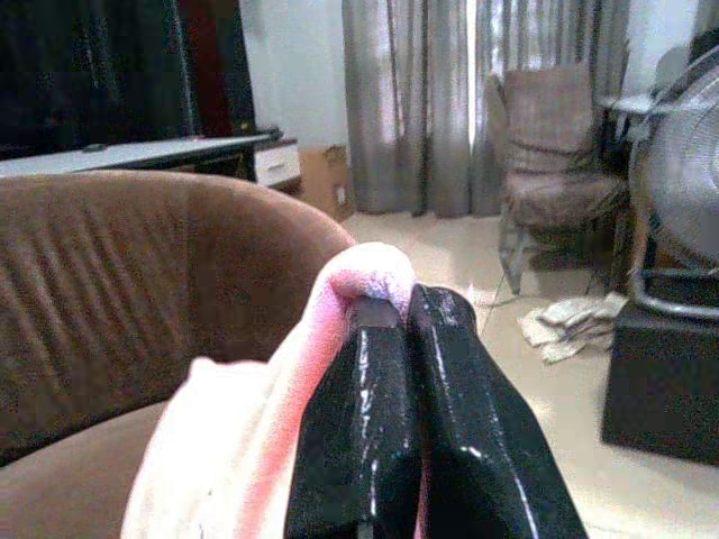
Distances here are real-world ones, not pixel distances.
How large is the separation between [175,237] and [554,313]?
1.202 metres

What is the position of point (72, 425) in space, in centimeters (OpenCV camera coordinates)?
(-40.5, 21.8, 64.1)

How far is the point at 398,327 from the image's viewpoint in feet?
0.258

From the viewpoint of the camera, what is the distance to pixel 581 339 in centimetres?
138.7

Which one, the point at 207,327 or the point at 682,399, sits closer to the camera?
the point at 207,327

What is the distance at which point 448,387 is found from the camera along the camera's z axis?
0.214 feet

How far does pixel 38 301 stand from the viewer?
2.038 feet

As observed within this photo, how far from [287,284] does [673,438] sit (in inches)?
34.62

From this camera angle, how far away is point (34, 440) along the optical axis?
0.614m

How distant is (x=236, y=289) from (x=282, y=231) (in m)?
0.111

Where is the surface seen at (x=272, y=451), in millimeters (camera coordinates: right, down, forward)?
(-19, 40, 100)

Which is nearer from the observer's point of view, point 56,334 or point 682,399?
point 56,334

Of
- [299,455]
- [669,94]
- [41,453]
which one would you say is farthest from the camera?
[669,94]

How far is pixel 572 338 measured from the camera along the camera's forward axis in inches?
55.04

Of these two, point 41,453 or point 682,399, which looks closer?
point 41,453

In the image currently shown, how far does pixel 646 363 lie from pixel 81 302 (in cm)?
101.8

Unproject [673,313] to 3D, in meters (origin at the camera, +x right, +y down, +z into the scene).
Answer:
(0.617, 0.087, 0.898)

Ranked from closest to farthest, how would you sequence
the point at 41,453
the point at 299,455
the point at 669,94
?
1. the point at 299,455
2. the point at 41,453
3. the point at 669,94

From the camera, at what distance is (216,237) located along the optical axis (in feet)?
2.289

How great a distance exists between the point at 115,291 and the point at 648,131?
102.9 cm

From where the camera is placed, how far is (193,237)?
2.306ft

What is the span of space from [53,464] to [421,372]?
68.2 cm

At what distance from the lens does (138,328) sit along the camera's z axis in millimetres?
680
